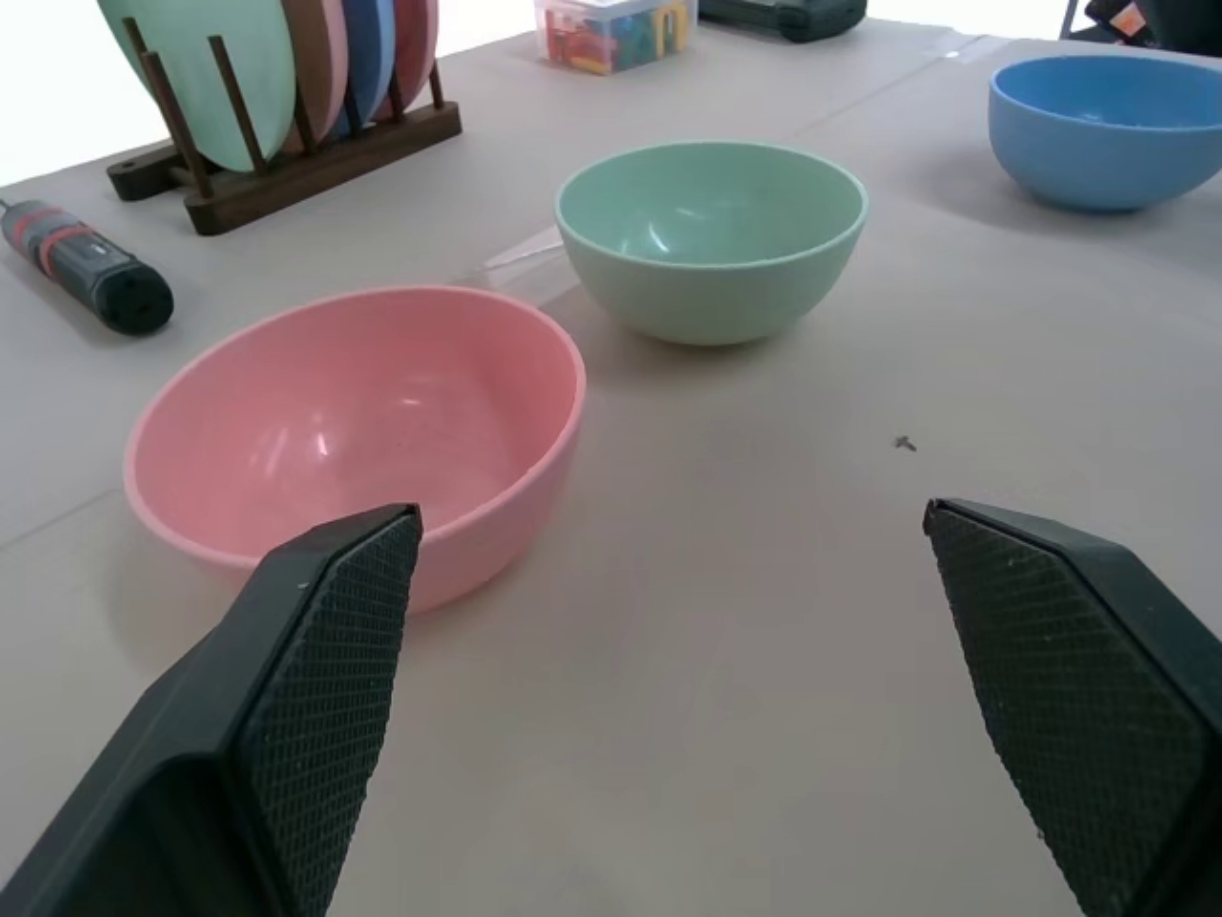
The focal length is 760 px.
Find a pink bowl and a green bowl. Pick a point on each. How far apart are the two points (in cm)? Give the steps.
Pink bowl: at (363, 430), depth ≈ 28.1 cm
Green bowl: at (711, 237), depth ≈ 37.8 cm
Offset across the image ≈ 17.4 cm
Depth offset = 37.8 - 28.1 = 9.7 cm
Distance = √(offset across the image² + depth offset²) = √(17.4² + 9.7²) = 19.9 cm
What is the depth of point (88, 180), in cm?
54.4
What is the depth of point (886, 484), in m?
0.257
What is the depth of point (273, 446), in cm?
26.6
